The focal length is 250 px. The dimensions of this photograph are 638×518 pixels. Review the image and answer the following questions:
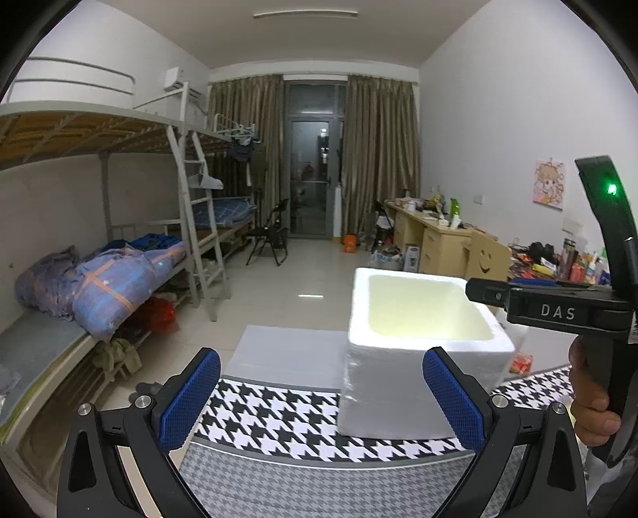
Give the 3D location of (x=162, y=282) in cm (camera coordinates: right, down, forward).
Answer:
(-99.0, 3.0, 130.4)

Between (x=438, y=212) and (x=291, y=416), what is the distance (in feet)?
9.018

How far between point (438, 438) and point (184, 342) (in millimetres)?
1668

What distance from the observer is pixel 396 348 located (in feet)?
0.642

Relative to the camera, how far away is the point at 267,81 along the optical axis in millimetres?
2810

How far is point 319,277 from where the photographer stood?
2602 mm

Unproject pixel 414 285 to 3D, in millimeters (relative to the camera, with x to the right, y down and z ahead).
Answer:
(135, 12, 339)

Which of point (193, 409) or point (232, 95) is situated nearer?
point (193, 409)

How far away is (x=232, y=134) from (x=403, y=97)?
2.607 m

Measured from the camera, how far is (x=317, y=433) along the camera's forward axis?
0.884 ft

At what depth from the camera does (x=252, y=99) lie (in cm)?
293.9

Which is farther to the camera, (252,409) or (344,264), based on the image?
(344,264)

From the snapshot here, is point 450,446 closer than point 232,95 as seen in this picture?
Yes

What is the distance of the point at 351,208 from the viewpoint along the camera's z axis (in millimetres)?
3586

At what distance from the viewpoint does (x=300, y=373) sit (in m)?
0.372

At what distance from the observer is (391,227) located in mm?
2973

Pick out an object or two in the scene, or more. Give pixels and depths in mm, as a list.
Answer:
- houndstooth-covered counter (279, 411): 300 mm

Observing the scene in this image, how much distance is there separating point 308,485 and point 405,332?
26.6 cm
